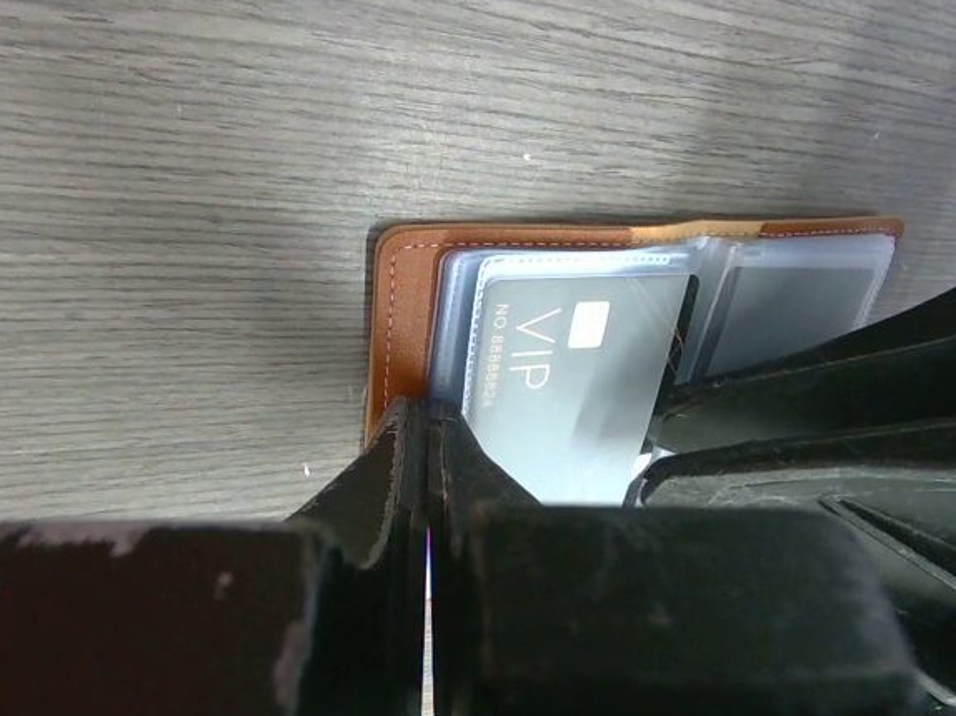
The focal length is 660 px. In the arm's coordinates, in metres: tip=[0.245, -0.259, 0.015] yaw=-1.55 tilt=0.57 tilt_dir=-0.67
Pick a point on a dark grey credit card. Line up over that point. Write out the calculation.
Dark grey credit card: at (573, 357)
Spot straight below the gripper: (416, 403)
Gap right in the image ~ 0.034 m
Gap up in the image ~ 0.011 m
Image right, in the arm's axes = (cos(yaw), sin(yaw)) = (cos(-1.55), sin(-1.55)) = (0.021, -1.000)
Image up, in the arm's axes = (-sin(yaw), cos(yaw)) = (1.000, 0.021)
Move = gap right * image right + gap up * image up = 0.034 * (0.021, -1.000) + 0.011 * (1.000, 0.021) = (0.012, -0.034) m
New position = tip + move = (0.245, -0.259) + (0.012, -0.034) = (0.257, -0.293) m
Distance to move = sqrt(0.012**2 + (-0.034)**2) = 0.036 m
Lined up before moving (within 0.02 m)? 0.036 >= 0.02, so no
